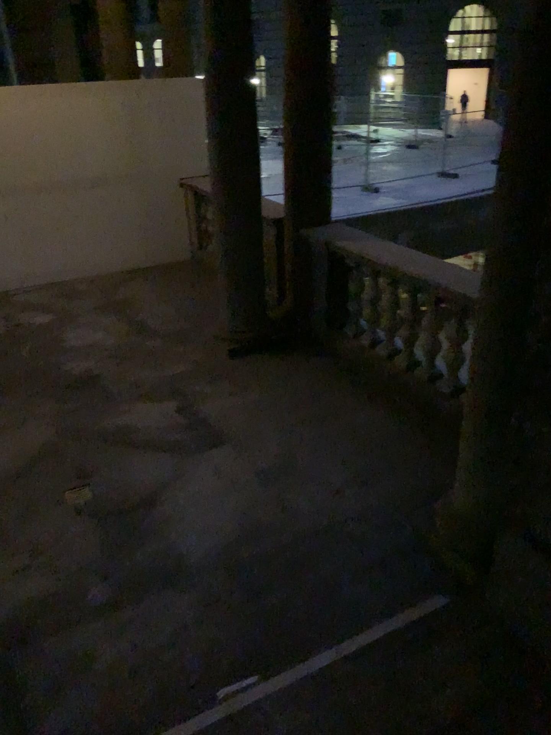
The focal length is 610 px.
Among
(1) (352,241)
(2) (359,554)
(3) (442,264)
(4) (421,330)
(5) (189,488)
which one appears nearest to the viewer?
(2) (359,554)

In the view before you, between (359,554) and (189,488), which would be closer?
(359,554)

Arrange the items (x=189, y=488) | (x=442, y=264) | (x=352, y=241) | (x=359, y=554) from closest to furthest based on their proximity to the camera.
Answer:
1. (x=359, y=554)
2. (x=189, y=488)
3. (x=442, y=264)
4. (x=352, y=241)

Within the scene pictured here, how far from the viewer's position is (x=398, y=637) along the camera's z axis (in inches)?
97.8

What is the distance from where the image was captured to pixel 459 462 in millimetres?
2906

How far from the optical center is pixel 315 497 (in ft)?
11.6

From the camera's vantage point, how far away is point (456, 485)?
299cm

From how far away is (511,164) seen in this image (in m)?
2.23

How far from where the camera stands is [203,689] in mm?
2430

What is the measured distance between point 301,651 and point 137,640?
0.72m

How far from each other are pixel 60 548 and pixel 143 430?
3.82 ft

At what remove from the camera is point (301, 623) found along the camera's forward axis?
8.93 ft

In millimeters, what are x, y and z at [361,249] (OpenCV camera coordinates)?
(655, -822, 4562)

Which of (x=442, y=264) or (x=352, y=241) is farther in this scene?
(x=352, y=241)

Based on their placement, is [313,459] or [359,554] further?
[313,459]

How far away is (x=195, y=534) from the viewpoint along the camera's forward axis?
328 cm

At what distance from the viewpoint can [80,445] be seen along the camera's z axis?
4.08 metres

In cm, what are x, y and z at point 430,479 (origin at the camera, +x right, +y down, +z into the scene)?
(93, 72, 363)

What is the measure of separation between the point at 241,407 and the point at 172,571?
5.24 feet

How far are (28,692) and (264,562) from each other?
1168mm

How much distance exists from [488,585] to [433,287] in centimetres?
206

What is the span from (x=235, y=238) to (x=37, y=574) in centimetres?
290

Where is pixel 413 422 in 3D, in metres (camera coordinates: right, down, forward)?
(0.95, 0.43, 4.16)
